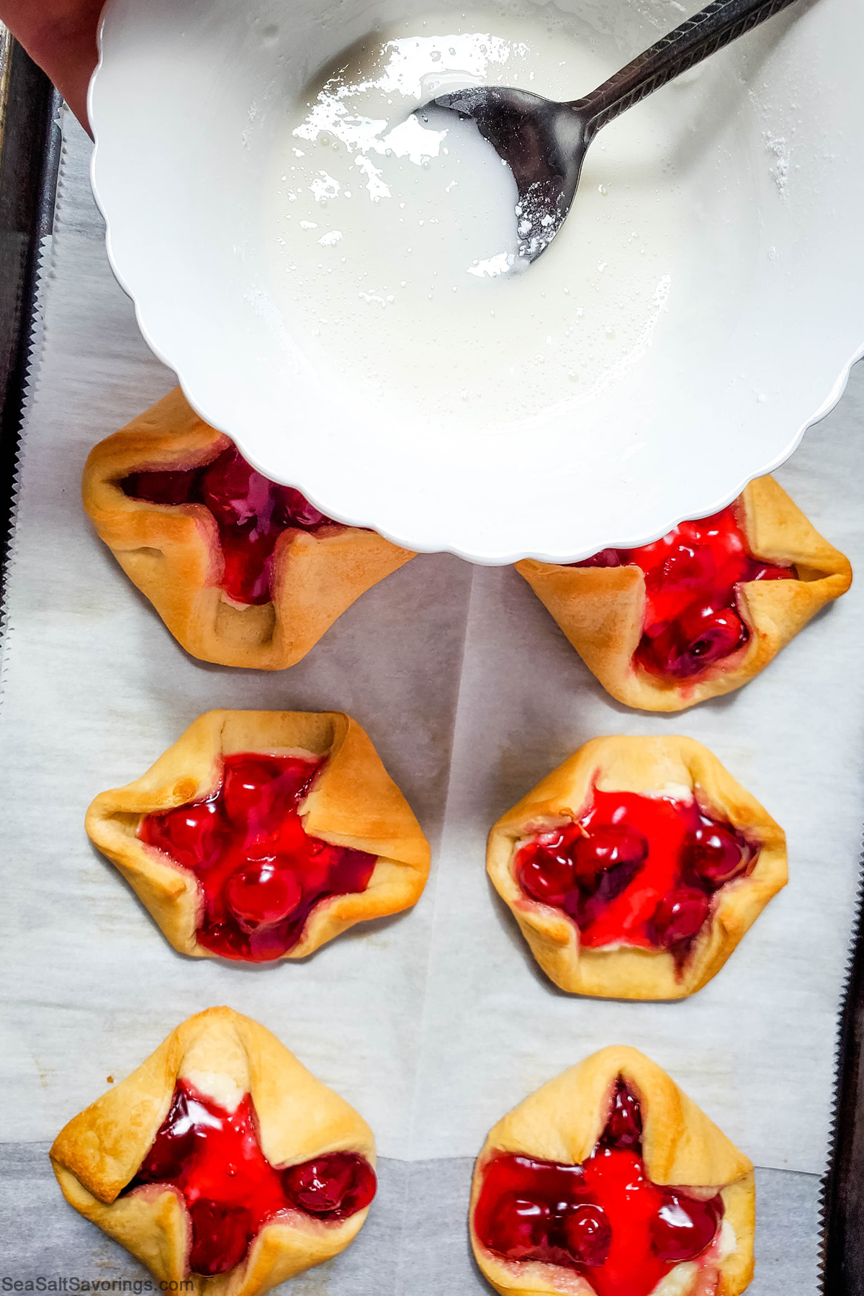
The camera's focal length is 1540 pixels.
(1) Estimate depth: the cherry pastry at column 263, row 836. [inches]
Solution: 16.9
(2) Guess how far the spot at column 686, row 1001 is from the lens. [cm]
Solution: 44.5
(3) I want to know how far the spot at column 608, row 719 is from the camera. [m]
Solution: 0.448
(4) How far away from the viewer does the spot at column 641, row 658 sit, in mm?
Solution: 442
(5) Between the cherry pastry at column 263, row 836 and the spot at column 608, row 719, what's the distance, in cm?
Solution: 10.5
